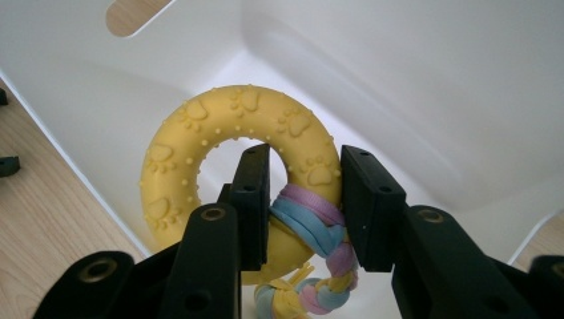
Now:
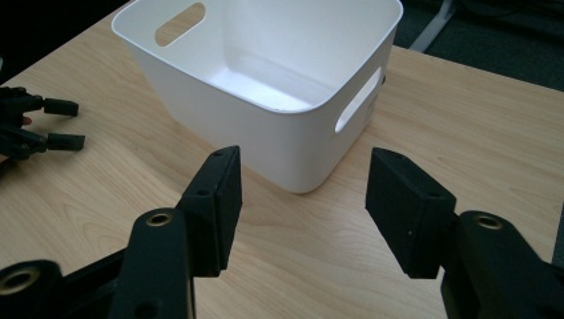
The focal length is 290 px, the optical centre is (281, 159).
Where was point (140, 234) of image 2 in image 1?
on the gripper
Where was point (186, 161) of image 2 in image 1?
hidden
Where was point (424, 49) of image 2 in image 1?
out of view
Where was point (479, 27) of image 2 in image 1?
out of view
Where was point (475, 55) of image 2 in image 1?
out of view
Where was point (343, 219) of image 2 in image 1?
out of view
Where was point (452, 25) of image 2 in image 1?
out of view
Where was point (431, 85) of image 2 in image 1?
out of view
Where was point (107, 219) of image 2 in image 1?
hidden
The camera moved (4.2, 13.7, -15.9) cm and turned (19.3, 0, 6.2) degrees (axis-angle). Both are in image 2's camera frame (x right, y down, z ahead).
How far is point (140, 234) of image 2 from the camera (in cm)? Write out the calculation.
Same point in image 1: it moves with the camera, so can't triangulate
Depth ~ 6.3 cm
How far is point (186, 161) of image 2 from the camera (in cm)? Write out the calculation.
Same point in image 1: hidden, so can't triangulate
Depth ~ 37.0 cm
